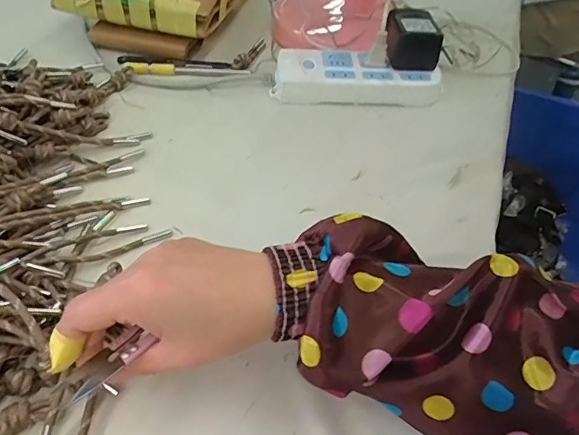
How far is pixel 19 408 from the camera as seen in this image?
272 mm

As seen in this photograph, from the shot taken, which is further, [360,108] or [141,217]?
[360,108]

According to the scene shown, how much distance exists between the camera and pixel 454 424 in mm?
262

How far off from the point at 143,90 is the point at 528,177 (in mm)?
971

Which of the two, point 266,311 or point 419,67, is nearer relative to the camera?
point 266,311

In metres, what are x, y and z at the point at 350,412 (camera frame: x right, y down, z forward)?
(0.038, 0.122, 0.292)

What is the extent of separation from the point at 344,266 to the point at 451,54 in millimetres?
477

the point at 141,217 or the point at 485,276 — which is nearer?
the point at 485,276

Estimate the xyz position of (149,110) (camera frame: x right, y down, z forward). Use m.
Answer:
(-0.147, -0.112, 0.491)

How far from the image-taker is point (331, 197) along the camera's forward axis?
0.50m

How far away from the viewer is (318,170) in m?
0.51

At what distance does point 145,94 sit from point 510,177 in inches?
37.27

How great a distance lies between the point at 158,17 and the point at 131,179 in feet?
0.73

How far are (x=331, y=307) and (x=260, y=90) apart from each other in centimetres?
36.0

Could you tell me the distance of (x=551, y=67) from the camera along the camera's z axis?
132.8cm

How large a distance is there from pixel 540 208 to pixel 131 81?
3.289 ft

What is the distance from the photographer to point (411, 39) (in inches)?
20.10

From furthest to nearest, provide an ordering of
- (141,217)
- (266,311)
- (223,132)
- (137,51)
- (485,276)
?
(137,51)
(223,132)
(141,217)
(485,276)
(266,311)

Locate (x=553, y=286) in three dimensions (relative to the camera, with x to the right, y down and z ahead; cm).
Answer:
(16.3, 4.3, 28.9)

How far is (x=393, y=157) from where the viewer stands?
1.600 ft

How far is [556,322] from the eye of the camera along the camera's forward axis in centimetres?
27.5

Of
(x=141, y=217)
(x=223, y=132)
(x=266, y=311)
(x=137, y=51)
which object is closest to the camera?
(x=266, y=311)

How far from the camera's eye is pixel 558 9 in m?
1.30
